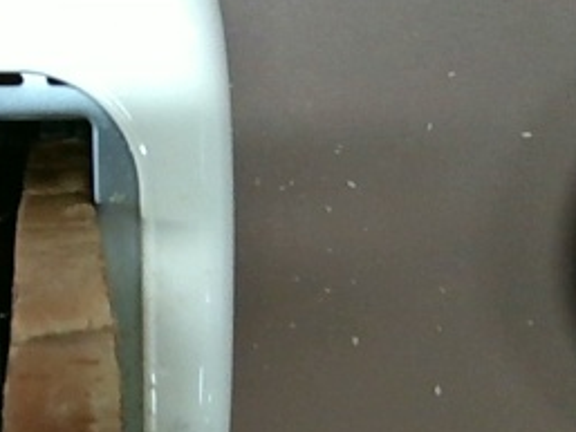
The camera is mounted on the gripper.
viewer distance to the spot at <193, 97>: 197 millimeters.
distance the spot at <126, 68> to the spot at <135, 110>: 10 millimeters.
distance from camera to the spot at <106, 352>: 139 millimeters.
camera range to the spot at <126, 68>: 189 millimeters.
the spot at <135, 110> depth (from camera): 191 millimeters.
